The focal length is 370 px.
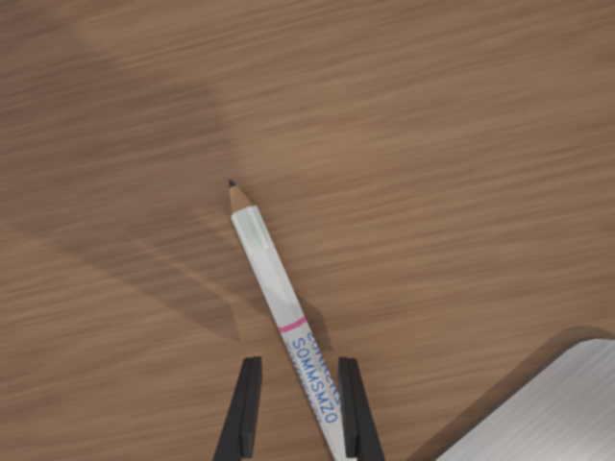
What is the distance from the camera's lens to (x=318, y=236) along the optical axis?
0.103m

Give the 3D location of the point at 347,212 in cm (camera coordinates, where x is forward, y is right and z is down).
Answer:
(10.3, 1.1, -0.5)

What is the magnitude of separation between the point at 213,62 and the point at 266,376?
3.55 inches

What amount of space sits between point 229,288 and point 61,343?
5.2 cm

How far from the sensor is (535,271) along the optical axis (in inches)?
3.87

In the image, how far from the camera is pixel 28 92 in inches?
4.37

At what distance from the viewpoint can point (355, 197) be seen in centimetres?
10.3

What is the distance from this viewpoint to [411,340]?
10.0 centimetres

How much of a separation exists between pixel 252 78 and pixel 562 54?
85 mm

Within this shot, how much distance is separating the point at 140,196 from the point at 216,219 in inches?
0.92

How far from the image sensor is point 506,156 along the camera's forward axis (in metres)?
0.100

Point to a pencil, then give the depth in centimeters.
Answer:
(289, 319), 9.6 centimeters

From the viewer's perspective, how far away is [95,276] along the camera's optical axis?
107 millimetres

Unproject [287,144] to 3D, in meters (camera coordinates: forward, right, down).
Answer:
(0.105, -0.006, -0.024)

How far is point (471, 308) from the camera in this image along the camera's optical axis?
9.9cm
